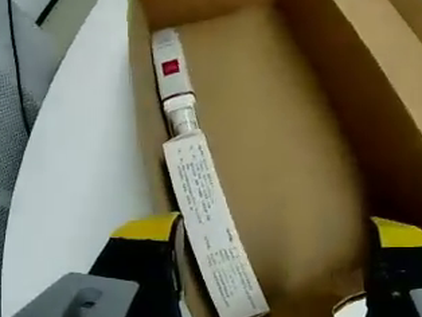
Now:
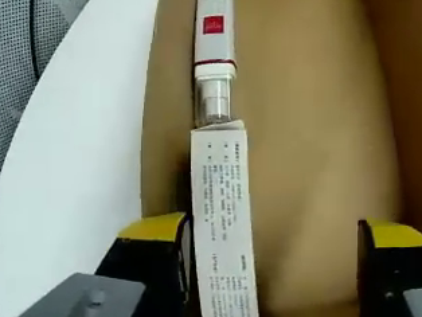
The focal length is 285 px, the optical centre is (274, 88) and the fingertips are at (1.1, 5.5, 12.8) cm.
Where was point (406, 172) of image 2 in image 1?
[355, 144]
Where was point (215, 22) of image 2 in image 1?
[171, 65]
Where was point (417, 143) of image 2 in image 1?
[358, 119]
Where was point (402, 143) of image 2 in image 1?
[347, 124]
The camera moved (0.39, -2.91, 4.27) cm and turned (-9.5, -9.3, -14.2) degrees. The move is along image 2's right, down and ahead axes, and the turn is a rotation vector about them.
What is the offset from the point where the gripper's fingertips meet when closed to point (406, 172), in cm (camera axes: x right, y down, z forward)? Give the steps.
In image 1: (355, 144)
Lens distortion: too large to triangulate
Estimated depth ≈ 18.0 cm
Right of the camera ≈ 9.4 cm
Down from the camera ≈ 6.0 cm
From the fingertips = (right, down, depth) − fingertips = (9.4, 6.0, 18.0) − (1.1, 5.5, 12.8) = (8.3, 0.5, 5.2) cm
Would the fingertips close on that exact spot? no
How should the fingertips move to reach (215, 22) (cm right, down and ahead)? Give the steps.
In image 1: (171, 65)
Lens distortion: small
Corrected for the turn = (171, 65) rotated by (9.5, 9.3, 14.2) degrees = (232, 0)
Parallax in y = 0 − 22 = -22 px
Pixels from centre = 0 − 88 = -88 px
Depth = (focal length × move down − pixels from centre × move ahead) / parallax = (285 × (-2.91) − (-88) × 4.27) / (-22) = (-829.35 − (-375.76)) / (-22) = -453.59 / (-22) = 20.6 cm
Right of the camera ≈ -4.4 cm
Down from the camera ≈ -4.9 cm
From the fingertips = (right, down, depth) − fingertips = (-4.4, -4.9, 20.6) − (1.1, 5.5, 12.8) = (-5.5, -10.4, 7.8) cm
Would the fingertips close on that exact spot? no
